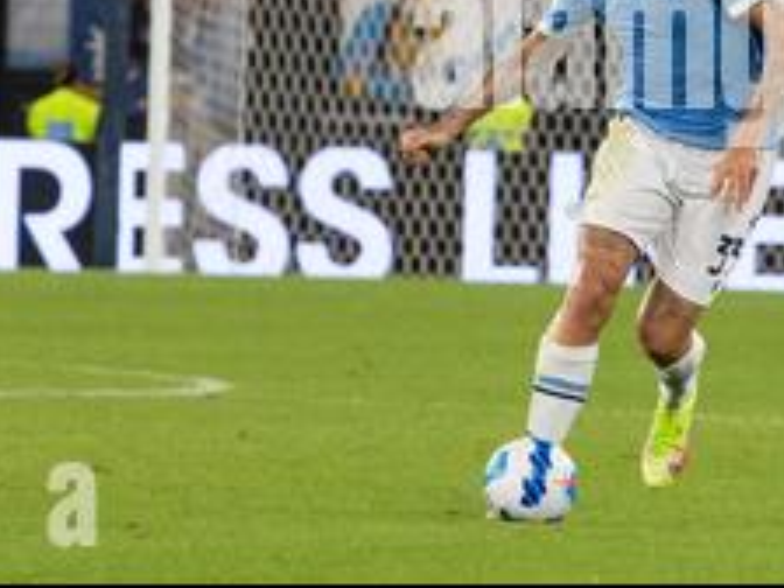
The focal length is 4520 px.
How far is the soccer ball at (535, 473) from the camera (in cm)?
1281.2
